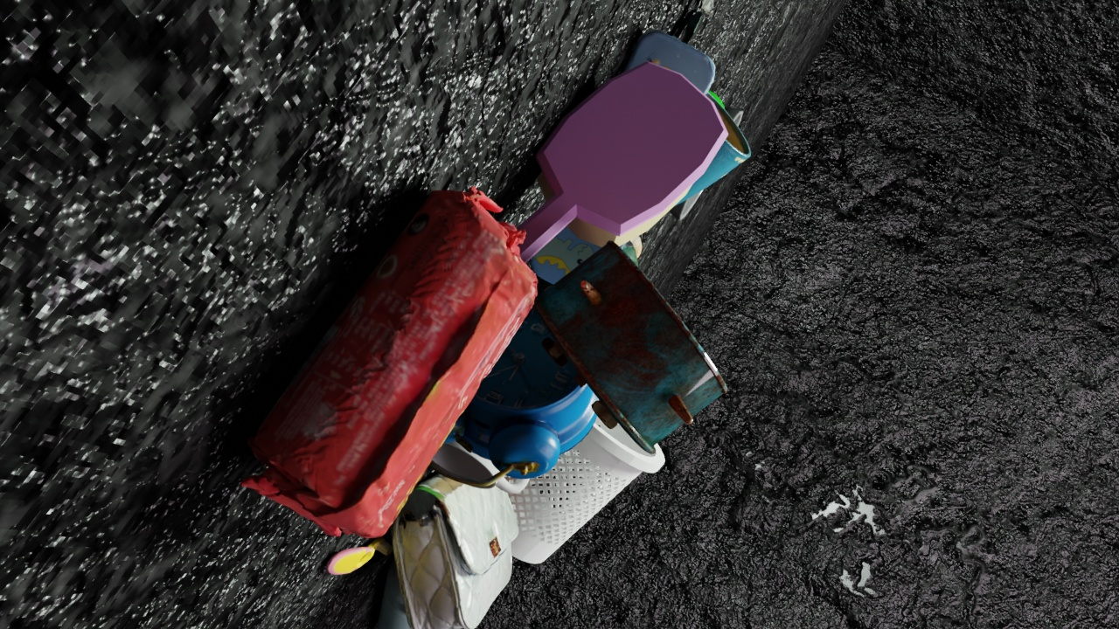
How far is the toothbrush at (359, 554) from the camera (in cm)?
64.9
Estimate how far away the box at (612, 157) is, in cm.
61.0
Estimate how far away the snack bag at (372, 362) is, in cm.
37.2
